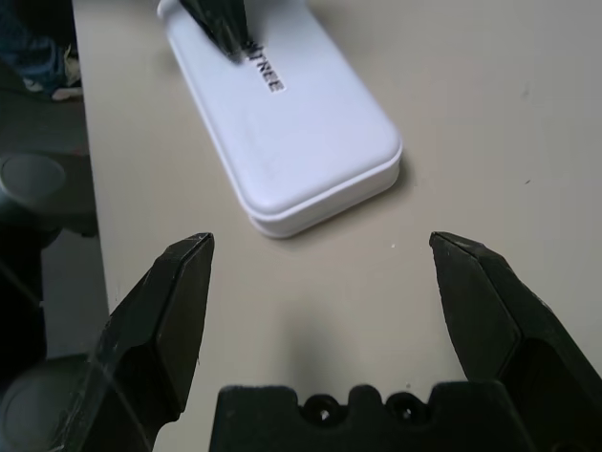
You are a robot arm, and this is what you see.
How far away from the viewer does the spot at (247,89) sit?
about 20.6 centimeters
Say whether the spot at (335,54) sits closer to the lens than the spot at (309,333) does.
nope
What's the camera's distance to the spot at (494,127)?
about 20.6 centimeters
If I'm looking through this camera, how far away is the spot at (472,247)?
about 10.4 centimeters
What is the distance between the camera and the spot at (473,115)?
about 21.2 centimeters
